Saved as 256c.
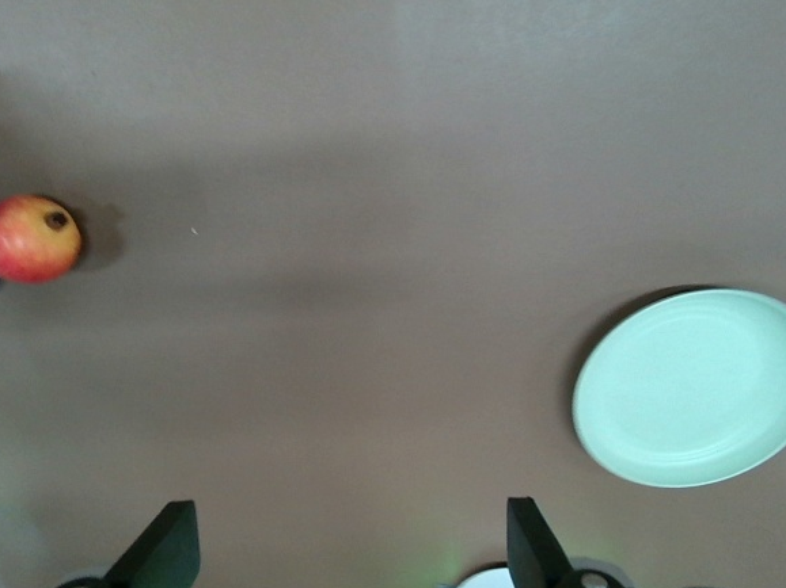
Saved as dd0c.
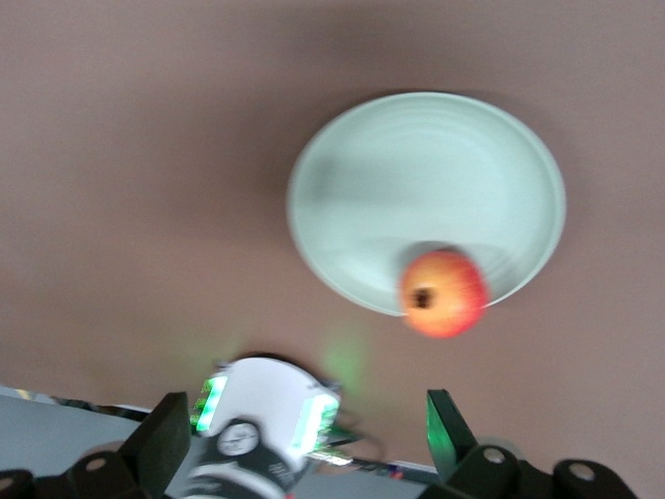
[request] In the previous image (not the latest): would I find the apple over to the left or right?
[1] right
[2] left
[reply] [2] left
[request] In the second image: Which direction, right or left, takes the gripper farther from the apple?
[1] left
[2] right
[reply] [1] left
